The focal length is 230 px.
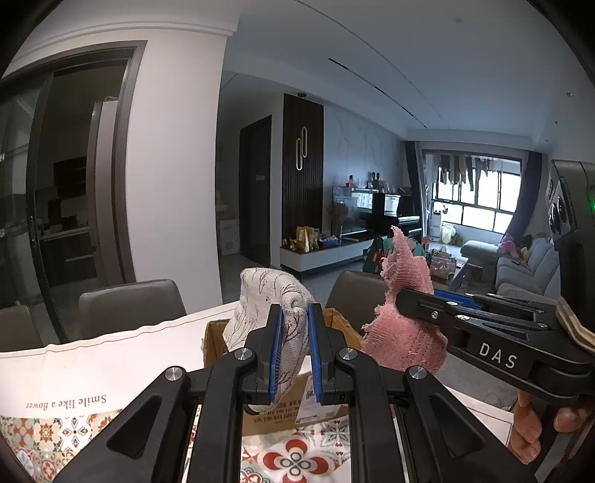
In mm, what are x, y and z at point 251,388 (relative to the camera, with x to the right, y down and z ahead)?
(-15, 47, 68)

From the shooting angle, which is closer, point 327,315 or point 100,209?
point 327,315

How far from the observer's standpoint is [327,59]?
5.777 feet

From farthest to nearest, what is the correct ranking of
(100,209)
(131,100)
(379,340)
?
(100,209) > (131,100) > (379,340)

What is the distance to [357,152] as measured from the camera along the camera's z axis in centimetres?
334.3

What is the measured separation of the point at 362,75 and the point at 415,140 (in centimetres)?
251.8

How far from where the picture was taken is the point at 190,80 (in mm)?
1056

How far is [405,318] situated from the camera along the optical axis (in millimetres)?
138

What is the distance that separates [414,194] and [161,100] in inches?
186.44

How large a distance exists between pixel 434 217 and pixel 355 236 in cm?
289.6

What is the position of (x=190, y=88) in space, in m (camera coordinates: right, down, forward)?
(-0.670, -1.061, 1.077)

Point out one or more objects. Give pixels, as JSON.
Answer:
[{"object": "patterned mat", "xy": [298, 457]}, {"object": "pale printed cloth", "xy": [272, 301]}]

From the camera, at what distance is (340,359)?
78mm

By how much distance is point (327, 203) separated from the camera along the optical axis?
10.318ft

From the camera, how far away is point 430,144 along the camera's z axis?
12.592ft

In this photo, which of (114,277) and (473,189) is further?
(473,189)

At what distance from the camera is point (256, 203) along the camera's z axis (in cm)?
325.5

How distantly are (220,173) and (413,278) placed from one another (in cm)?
421.6
